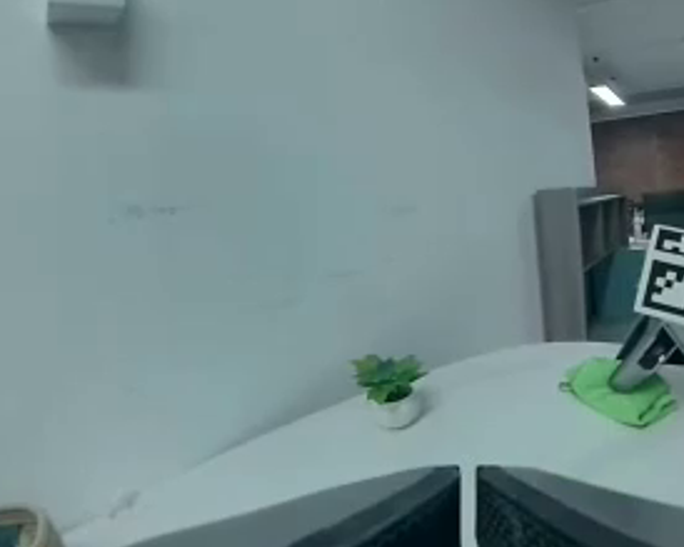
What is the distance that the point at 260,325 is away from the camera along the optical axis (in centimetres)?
54.3

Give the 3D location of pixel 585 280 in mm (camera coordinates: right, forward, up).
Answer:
(775, 1037, -25)

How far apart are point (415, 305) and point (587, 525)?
2.258 feet

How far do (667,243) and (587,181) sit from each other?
61.28 inches

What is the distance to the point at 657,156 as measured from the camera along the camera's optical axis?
3611 mm

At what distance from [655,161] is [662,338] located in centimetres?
521.0

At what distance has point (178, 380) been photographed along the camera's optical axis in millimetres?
472

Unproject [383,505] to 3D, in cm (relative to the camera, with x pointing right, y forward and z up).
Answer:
(0.7, 8.0, -5.4)

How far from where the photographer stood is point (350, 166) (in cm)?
63.8

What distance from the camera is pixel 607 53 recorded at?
3.068m

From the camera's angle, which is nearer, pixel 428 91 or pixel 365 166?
pixel 365 166

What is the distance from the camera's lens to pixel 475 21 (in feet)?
2.881

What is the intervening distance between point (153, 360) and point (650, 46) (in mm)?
4798

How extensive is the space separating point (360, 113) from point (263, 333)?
404 millimetres

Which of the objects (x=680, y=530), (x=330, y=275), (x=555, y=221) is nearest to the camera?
(x=680, y=530)

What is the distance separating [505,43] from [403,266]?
0.839 metres

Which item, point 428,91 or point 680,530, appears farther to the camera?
point 428,91

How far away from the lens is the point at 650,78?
335.9 cm

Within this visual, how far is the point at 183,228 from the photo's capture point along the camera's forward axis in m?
0.479

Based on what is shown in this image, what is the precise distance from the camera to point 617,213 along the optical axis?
4.493 feet

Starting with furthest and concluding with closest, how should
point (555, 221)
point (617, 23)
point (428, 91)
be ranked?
point (617, 23), point (555, 221), point (428, 91)

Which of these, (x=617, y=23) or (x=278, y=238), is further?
(x=617, y=23)

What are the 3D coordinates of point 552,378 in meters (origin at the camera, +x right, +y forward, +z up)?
(0.300, 0.476, -0.158)
